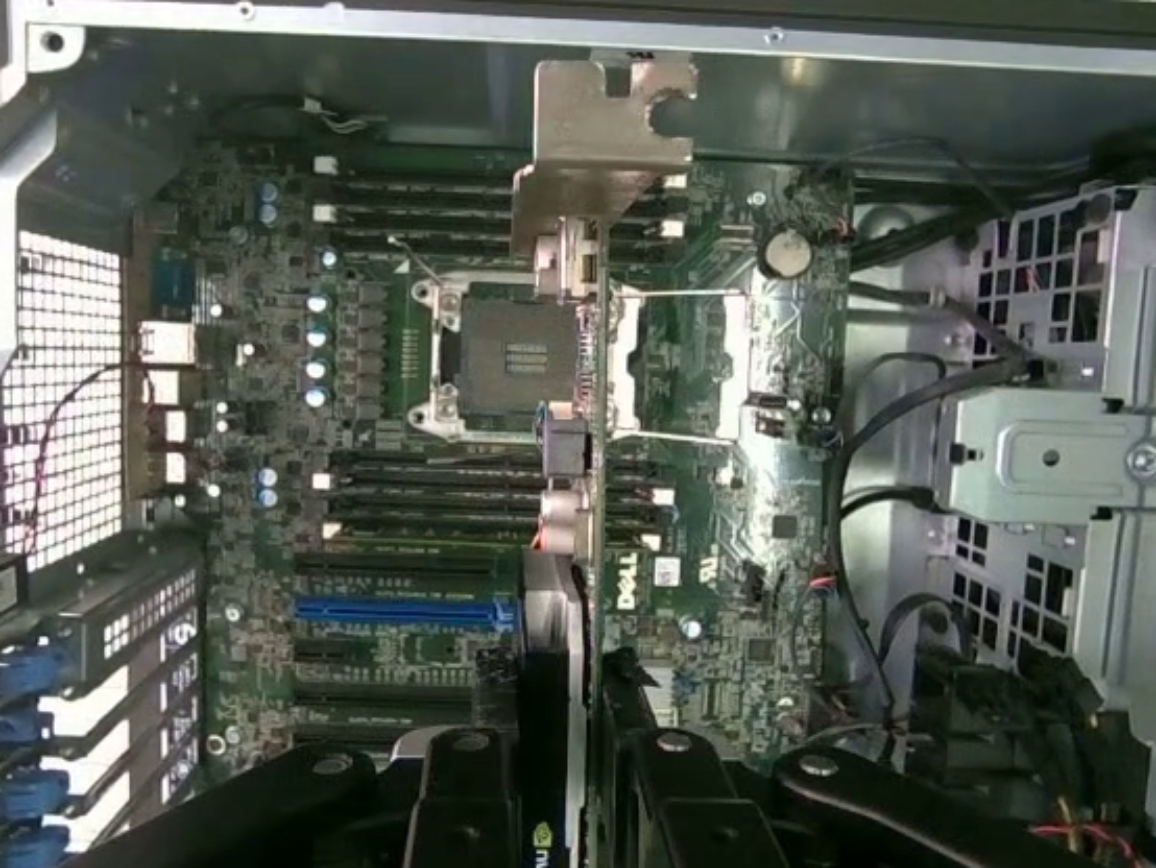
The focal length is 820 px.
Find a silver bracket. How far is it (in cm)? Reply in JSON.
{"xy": [1033, 455], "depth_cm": 29.1}
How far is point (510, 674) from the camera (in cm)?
13.9
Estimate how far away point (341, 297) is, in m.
0.363
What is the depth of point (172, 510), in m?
0.361
